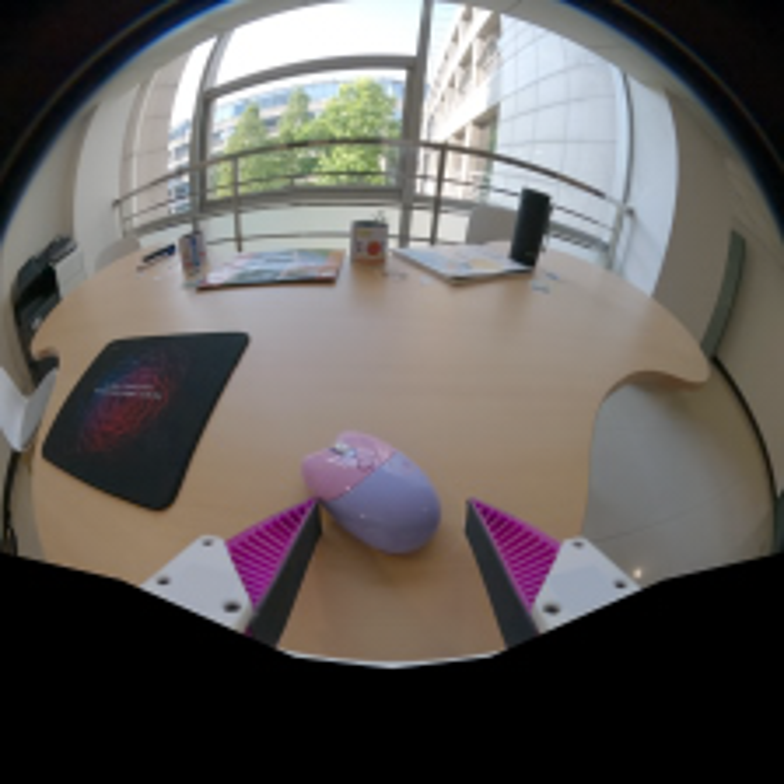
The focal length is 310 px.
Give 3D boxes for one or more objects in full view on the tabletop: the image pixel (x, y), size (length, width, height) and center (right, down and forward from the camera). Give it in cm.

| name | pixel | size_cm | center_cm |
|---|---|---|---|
| pink and purple mouse | [372, 488] | [8.8, 5.5, 3.8] | [-1.2, 6.8, 19.1] |

